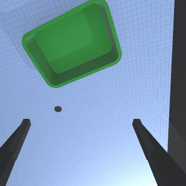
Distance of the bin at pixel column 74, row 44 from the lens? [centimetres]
29.3 cm

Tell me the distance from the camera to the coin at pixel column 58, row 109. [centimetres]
37.9 cm

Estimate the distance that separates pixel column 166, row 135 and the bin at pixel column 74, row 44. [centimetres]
40.5 cm

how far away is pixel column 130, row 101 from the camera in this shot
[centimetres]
38.9 cm

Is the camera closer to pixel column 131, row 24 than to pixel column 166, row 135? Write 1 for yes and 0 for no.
1

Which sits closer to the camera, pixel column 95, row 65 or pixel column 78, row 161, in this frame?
pixel column 95, row 65

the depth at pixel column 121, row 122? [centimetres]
42.8 cm

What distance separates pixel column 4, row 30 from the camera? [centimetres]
26.7 cm

